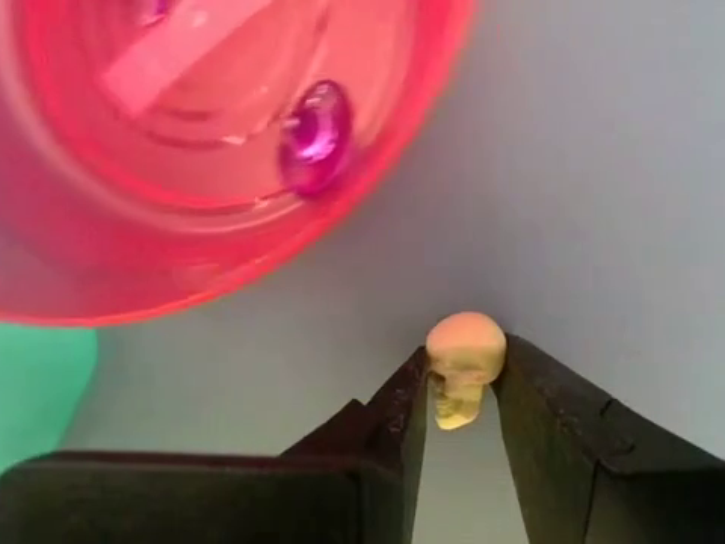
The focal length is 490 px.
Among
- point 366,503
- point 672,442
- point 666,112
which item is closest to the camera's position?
point 366,503

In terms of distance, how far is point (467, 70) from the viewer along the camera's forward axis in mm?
100

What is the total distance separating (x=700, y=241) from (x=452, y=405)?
0.205 feet

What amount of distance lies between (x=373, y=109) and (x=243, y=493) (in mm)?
83

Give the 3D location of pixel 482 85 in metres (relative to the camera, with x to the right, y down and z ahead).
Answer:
(0.025, -0.039, 0.099)

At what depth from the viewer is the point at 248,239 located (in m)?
0.106

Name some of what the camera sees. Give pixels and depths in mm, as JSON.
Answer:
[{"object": "purple bead", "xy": [313, 123], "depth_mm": 104}, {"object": "pink bowl", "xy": [416, 91], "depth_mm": 100}, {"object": "small cream skull", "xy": [464, 363], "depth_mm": 94}]

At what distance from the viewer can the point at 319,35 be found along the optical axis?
10.2 cm

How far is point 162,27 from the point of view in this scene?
4.15 inches

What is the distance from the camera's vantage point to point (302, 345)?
11.0cm

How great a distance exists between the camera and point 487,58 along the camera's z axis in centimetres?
9.9

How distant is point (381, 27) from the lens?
101 millimetres

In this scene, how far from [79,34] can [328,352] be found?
86mm

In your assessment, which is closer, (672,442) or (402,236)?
(672,442)

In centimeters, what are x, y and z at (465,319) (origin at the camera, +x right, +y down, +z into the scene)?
(2.1, 1.0, 9.8)

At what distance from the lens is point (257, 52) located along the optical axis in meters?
0.103

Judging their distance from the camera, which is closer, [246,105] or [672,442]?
[672,442]

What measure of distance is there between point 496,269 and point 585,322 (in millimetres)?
22
